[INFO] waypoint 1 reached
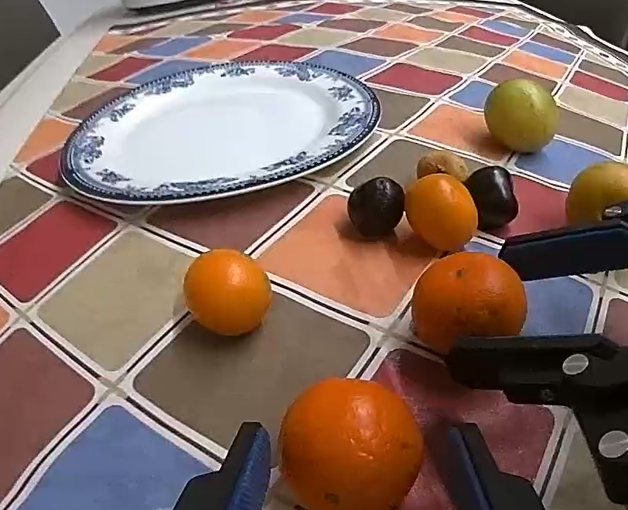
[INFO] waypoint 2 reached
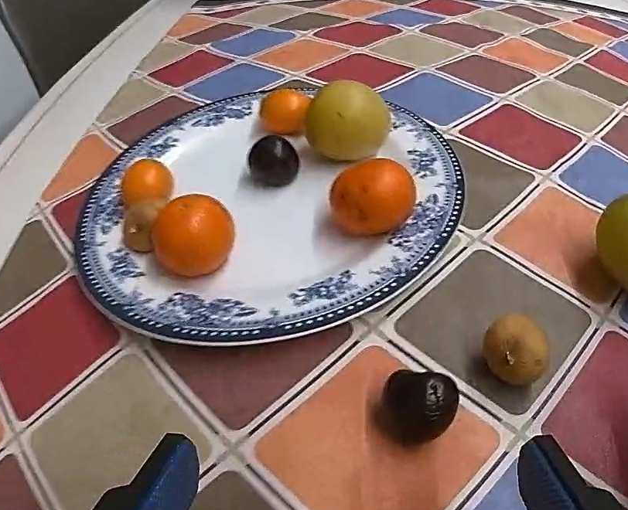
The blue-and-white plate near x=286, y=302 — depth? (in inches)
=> Approx. 7.9 inches
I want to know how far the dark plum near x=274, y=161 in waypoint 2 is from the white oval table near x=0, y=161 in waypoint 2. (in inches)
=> Approx. 11.6 inches
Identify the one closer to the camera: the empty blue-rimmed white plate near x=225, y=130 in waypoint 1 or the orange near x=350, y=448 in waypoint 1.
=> The orange
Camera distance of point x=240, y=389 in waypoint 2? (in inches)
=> Approx. 7.3 inches
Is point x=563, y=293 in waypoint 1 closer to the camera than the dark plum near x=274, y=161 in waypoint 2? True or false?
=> True
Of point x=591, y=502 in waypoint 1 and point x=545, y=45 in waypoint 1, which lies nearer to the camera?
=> Point x=591, y=502 in waypoint 1
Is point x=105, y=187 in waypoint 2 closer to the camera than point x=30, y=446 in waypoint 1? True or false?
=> False
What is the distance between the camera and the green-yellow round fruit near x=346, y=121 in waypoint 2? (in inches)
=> Approx. 10.0 inches
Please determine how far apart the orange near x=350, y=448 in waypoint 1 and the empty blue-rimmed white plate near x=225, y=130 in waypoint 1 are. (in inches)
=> Approx. 10.1 inches
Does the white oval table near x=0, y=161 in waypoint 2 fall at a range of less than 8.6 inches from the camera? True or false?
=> False
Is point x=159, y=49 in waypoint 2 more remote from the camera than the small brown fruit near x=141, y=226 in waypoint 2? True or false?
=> True
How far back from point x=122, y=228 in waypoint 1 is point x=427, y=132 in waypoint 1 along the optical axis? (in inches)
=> Approx. 2.6 inches
